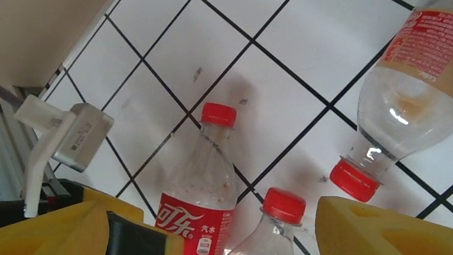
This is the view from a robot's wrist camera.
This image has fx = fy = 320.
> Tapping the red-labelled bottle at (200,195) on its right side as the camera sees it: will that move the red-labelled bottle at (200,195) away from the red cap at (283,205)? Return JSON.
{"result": "yes"}
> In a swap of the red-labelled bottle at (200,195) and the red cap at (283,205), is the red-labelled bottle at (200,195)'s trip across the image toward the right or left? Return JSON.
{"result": "right"}
